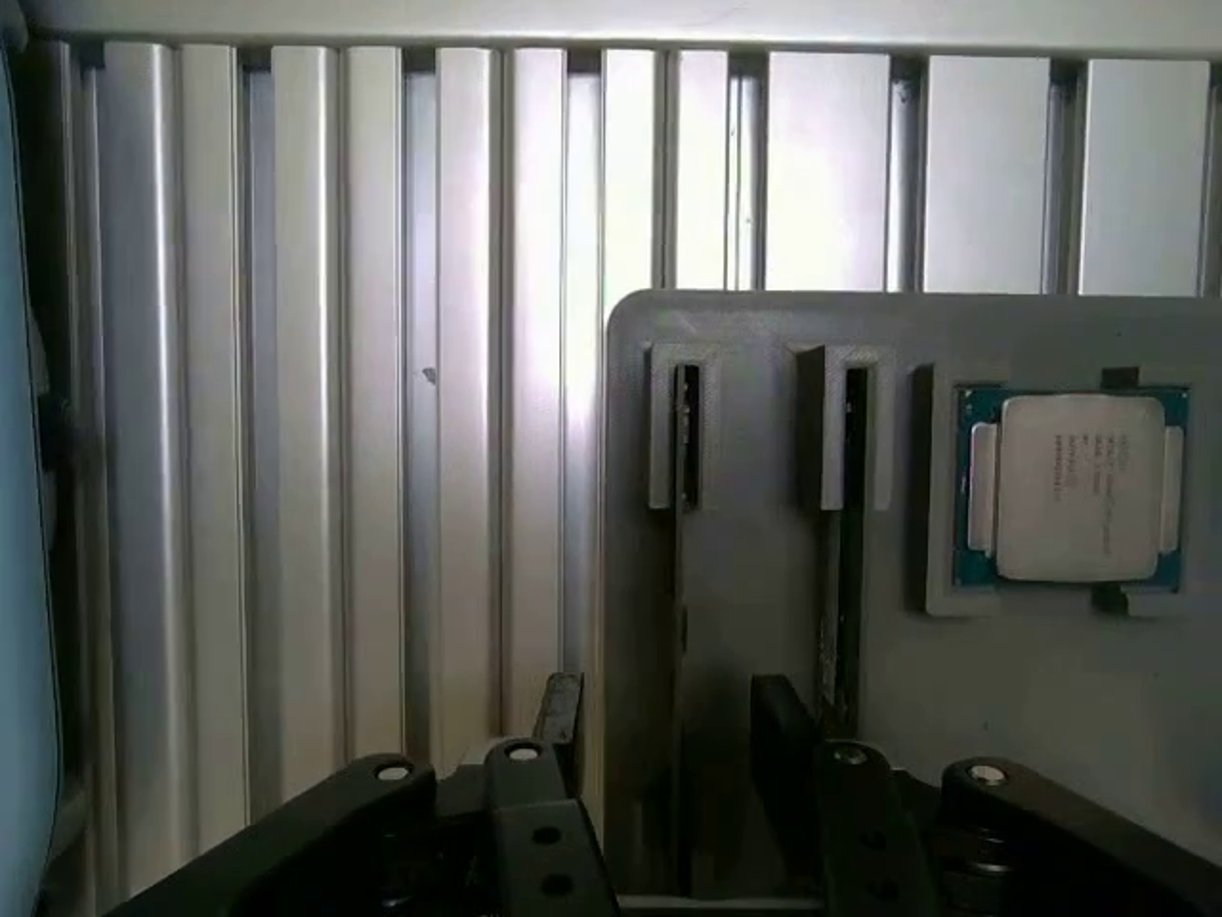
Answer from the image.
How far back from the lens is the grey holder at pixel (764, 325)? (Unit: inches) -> 7 in
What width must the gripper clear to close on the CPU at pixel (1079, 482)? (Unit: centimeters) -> 5 cm
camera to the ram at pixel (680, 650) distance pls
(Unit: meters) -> 0.18 m
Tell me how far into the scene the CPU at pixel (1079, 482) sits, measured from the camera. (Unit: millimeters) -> 166 mm
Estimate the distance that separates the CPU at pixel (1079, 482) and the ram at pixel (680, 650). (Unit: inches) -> 4 in
